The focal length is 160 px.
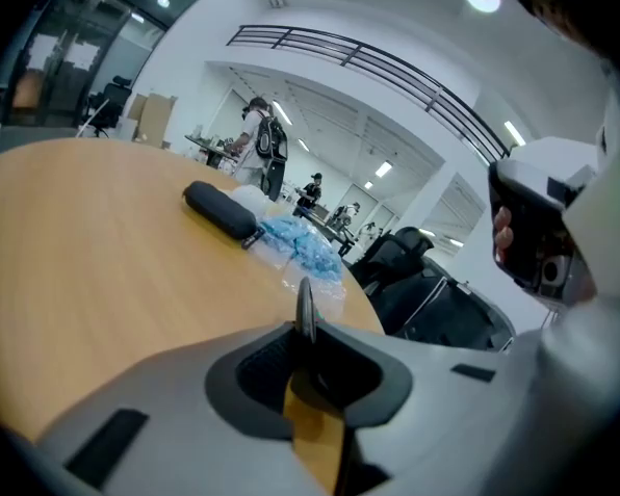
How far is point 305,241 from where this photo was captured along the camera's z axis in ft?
1.162

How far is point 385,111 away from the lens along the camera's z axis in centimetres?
159.7

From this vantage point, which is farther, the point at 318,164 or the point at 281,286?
the point at 318,164

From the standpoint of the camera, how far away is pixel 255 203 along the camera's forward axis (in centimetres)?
35.2

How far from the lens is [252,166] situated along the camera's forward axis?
1249 millimetres

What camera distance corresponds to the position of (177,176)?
33.7 cm

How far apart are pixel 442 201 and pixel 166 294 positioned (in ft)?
14.666

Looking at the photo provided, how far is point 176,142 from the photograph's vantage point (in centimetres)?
265.0

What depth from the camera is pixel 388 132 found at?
225.2 centimetres

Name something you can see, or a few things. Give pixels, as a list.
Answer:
- calculator (304, 311)

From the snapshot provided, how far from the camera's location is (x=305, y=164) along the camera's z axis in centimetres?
507.8

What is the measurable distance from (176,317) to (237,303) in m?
0.068

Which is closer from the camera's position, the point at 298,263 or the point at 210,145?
the point at 298,263

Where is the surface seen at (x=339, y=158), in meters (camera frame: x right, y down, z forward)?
(0.949, -2.838, 4.520)

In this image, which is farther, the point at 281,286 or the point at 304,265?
the point at 304,265

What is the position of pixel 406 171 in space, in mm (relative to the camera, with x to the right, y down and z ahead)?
(2233, -1773, 3085)

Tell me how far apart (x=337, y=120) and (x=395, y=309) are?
12.325 ft

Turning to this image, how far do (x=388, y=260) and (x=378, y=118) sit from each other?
7.009ft
